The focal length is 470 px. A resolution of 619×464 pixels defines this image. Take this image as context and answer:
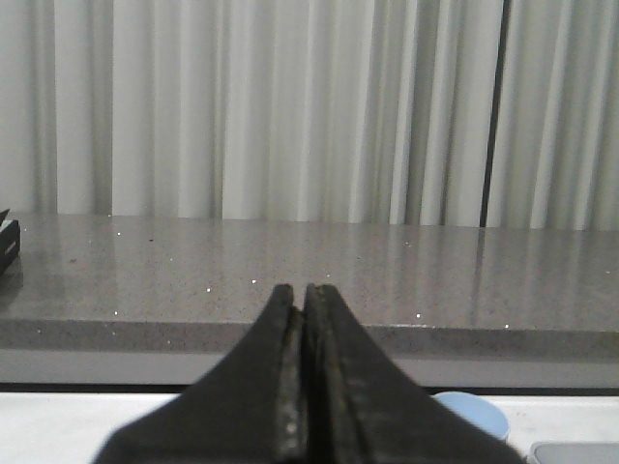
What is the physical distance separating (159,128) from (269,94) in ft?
0.929

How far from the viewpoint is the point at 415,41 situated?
1.154 m

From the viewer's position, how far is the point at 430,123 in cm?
119.7

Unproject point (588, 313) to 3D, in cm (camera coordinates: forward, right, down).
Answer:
(66.4, 38.6, 14.3)

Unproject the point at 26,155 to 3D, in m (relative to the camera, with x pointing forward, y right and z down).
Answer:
(1.133, -0.672, -0.131)

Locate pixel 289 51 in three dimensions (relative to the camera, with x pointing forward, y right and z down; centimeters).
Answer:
(115.9, -5.0, -38.7)

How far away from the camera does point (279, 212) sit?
4.055 ft

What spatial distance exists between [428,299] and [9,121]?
102.7cm

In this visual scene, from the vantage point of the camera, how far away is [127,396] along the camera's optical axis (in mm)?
593

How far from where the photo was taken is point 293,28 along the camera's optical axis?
1.147 meters

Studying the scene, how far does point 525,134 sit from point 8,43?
1.260 metres

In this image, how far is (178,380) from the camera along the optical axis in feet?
1.992

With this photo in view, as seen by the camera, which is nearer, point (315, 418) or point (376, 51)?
point (315, 418)

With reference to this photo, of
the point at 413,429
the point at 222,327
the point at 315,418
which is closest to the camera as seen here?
the point at 413,429

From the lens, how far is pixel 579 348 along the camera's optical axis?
2.010ft

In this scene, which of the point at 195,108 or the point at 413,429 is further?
the point at 195,108

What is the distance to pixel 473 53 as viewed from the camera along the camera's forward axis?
3.846ft

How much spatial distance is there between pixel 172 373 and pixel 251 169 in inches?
25.95

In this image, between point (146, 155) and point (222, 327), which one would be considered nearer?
point (222, 327)

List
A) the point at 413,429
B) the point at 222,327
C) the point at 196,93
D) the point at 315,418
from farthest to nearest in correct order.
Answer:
the point at 196,93 → the point at 222,327 → the point at 315,418 → the point at 413,429

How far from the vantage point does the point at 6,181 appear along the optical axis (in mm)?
1135

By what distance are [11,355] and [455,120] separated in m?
1.052

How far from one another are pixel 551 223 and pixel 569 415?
784 millimetres
